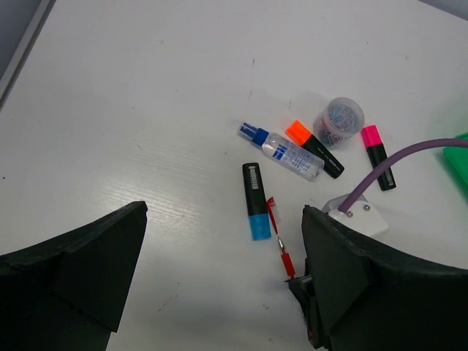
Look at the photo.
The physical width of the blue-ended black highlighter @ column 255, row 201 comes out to 1 inch.
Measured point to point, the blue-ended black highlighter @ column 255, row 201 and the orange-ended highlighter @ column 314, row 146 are 5 inches apart.
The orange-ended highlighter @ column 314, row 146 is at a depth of 17 inches.
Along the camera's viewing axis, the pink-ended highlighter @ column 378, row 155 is 17 inches out.
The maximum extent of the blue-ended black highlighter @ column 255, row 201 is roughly 4 inches.
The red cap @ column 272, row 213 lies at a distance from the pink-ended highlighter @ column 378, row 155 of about 8 inches.
